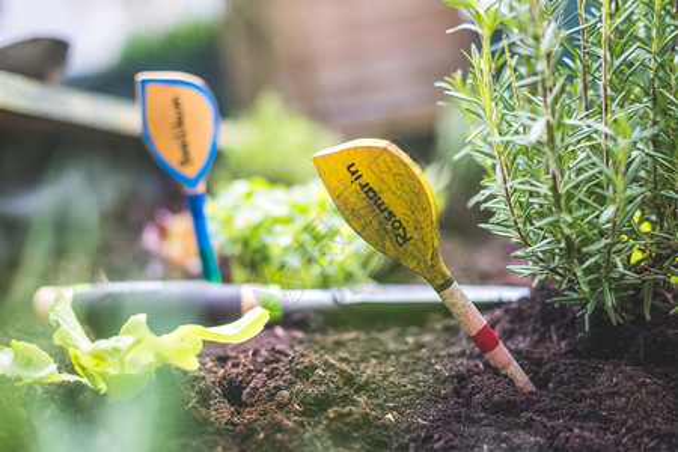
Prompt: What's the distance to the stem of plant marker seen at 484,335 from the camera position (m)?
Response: 0.501 m

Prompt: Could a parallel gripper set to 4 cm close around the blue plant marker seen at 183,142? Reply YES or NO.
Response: NO

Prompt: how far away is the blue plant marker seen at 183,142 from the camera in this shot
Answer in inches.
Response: 27.9 in

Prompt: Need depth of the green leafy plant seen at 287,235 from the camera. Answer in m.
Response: 0.740 m

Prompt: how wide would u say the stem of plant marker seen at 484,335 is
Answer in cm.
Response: 1.3 cm

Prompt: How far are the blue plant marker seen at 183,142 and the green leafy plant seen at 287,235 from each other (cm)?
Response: 12.0 cm

